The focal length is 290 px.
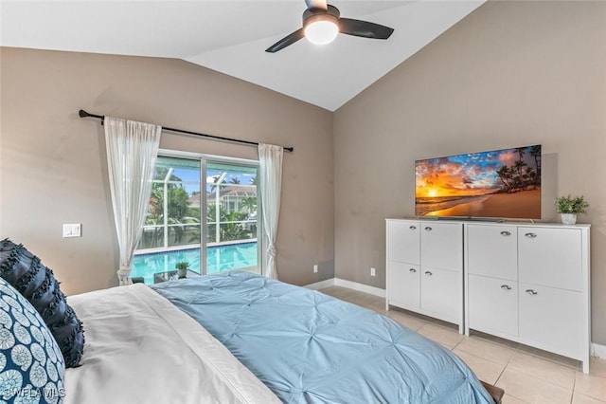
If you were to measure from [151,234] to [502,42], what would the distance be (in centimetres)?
423

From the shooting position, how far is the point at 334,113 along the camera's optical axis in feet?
15.8

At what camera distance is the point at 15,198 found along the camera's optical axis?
2354 mm

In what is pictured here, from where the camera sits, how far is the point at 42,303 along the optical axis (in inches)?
41.9

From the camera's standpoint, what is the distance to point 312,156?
14.8ft

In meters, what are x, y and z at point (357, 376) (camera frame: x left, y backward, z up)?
(-0.20, -1.06, -0.62)

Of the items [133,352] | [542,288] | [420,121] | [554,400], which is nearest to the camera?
[133,352]

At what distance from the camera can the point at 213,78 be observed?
3.48m

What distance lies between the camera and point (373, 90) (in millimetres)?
4238

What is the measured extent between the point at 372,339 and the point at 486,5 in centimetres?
373

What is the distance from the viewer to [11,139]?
2.35 metres

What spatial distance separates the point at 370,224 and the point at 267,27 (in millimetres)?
2822

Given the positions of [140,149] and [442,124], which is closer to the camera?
[140,149]

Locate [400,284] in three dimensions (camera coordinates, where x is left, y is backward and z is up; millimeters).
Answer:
(-1166, -3541, -984)

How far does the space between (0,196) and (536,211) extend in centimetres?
456

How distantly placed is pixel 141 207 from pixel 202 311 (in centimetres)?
171

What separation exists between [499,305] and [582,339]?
0.58 m

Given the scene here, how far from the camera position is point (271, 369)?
1079mm

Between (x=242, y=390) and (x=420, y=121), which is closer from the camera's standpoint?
(x=242, y=390)

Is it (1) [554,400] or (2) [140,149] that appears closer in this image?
(1) [554,400]

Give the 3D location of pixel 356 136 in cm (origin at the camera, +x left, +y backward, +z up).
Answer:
(-81, -448, 100)

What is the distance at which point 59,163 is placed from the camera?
2533mm

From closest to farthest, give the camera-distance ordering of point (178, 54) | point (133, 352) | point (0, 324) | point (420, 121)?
point (0, 324) < point (133, 352) < point (178, 54) < point (420, 121)
